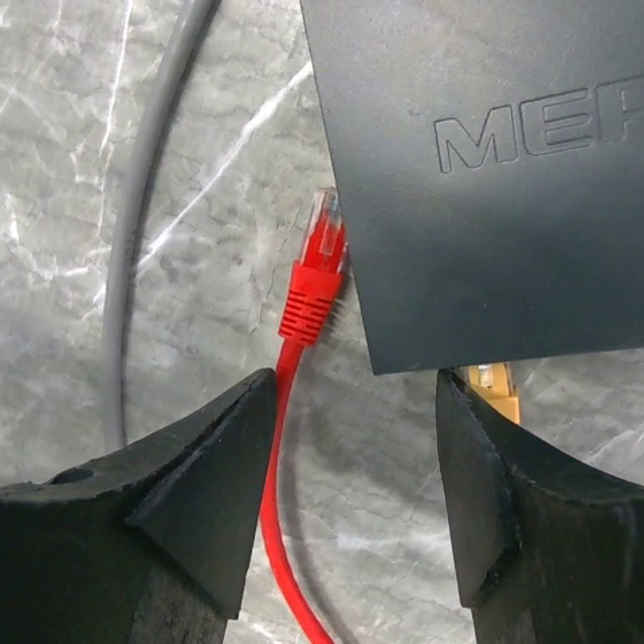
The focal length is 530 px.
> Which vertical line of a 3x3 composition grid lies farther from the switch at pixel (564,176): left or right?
left
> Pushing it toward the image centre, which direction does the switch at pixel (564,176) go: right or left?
left
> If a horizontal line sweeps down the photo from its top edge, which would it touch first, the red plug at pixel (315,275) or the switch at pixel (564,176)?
the switch
